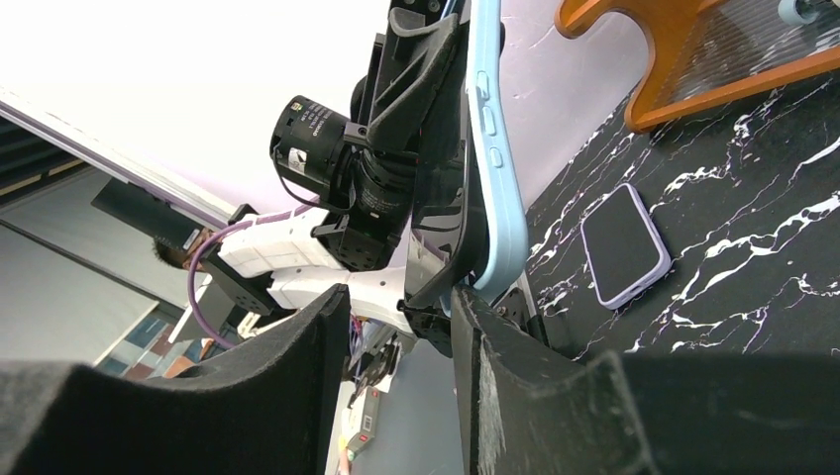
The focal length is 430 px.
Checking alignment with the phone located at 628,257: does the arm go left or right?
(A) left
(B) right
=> B
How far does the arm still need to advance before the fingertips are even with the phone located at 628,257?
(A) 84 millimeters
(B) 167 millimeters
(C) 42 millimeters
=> B
